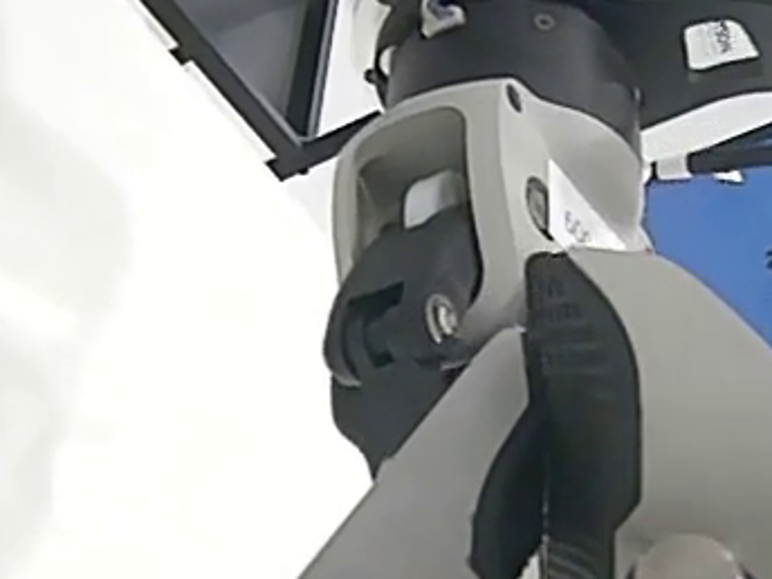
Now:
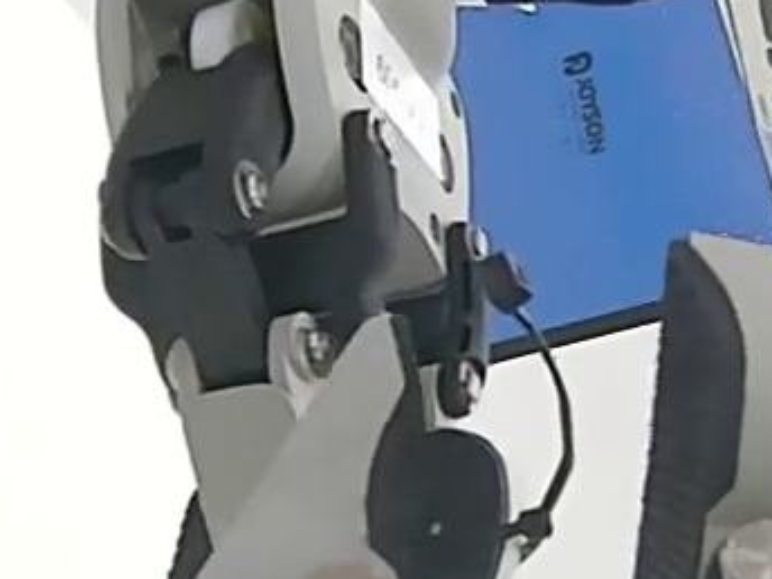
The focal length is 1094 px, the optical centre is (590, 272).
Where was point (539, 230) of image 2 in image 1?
hidden
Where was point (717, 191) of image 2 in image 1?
out of view
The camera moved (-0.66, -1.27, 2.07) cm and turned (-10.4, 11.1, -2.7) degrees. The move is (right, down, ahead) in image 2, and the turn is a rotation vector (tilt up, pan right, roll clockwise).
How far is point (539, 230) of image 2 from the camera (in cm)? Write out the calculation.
Same point in image 1: hidden, so can't triangulate
Depth by eye ≈ 234.9 cm
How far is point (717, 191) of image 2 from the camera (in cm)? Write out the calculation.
Same point in image 1: out of view, so can't triangulate
Depth by eye ≈ 229.7 cm
